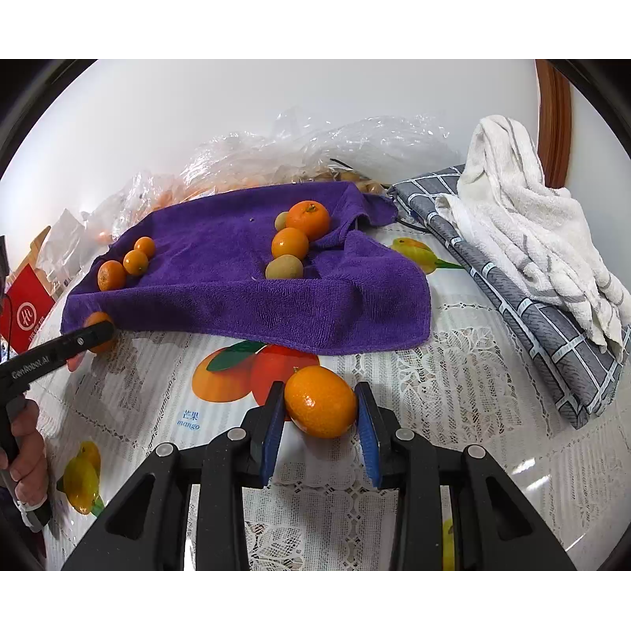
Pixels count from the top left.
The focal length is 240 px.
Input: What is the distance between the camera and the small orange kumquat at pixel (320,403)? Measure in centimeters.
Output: 9.7 centimeters.
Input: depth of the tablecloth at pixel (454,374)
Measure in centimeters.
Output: 12.8 centimeters.
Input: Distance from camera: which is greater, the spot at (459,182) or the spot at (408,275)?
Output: The spot at (459,182).
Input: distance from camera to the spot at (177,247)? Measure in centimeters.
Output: 25.5 centimeters.
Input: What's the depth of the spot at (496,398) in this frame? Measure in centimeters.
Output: 11.2 centimeters.
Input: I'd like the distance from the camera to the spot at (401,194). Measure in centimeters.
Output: 24.4 centimeters.
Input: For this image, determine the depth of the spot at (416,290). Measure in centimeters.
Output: 13.9 centimeters.
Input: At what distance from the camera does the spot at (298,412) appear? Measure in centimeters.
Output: 9.9 centimeters.
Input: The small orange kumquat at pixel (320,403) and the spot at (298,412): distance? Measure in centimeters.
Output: 1.1 centimeters.
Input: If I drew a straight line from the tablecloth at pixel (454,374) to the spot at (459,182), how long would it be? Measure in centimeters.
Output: 24.9 centimeters.
